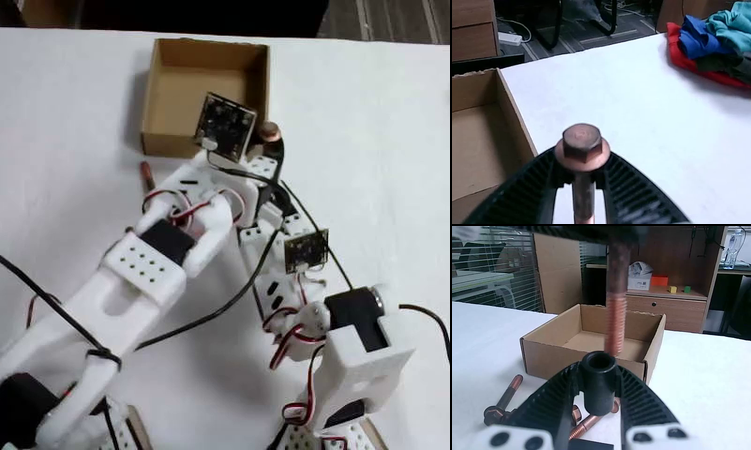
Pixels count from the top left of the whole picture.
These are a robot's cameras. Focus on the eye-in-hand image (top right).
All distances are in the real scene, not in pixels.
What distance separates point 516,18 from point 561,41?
43.2 centimetres

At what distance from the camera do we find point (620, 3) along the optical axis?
2.638 meters

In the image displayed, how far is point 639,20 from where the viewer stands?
2.462m

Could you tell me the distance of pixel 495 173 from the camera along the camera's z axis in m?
0.291

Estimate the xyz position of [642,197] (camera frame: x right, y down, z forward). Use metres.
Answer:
(0.013, 0.027, 0.090)

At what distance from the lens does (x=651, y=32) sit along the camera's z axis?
230.7 cm

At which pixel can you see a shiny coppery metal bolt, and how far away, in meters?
(581, 144), 0.108 meters

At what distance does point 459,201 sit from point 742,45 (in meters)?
0.387

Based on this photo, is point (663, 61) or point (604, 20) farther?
point (604, 20)

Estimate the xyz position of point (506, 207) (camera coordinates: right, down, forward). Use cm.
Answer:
(-2.9, 2.9, 8.8)

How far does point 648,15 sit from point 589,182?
2.619 m

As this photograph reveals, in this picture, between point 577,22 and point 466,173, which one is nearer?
point 466,173

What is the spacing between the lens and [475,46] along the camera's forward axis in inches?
47.55

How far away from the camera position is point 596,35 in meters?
2.143

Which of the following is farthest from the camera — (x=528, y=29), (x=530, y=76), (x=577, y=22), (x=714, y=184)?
(x=577, y=22)

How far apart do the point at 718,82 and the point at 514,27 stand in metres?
1.860

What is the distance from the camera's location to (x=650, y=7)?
2696 mm

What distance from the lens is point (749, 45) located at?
39.6cm
